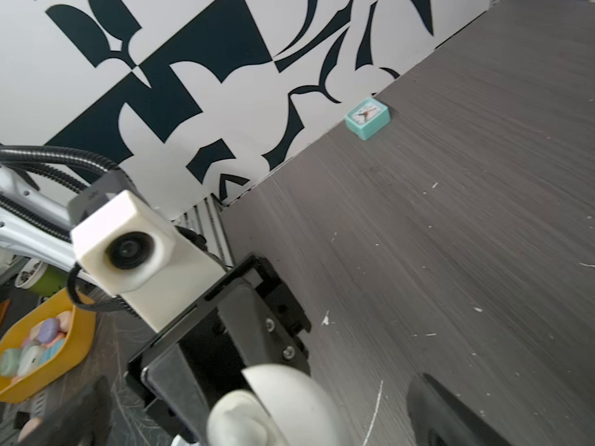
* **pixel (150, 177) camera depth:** 61.0 centimetres.
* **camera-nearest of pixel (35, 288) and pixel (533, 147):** Pixel (533, 147).
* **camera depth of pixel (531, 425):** 30.9 centimetres.
